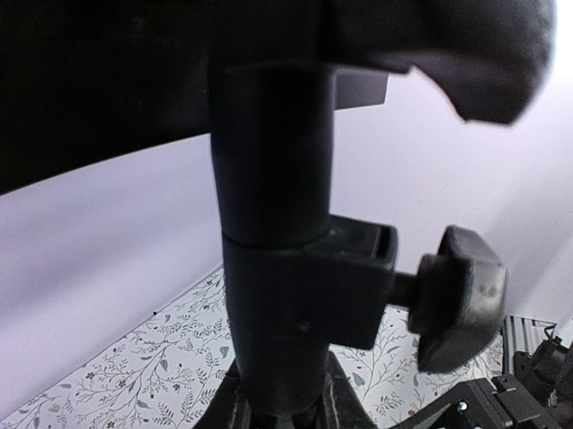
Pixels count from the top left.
How far does pixel x=106, y=219 lie from the point of view of this shot?
It's about 51.1 cm away.
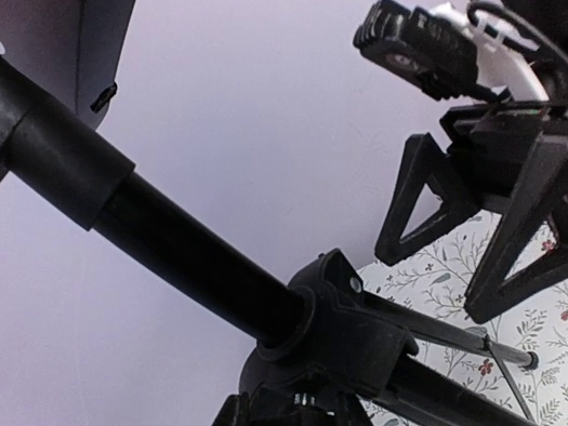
How far does pixel x=410, y=401 lie from the point of view of this shot?
It's about 9.2 cm away.
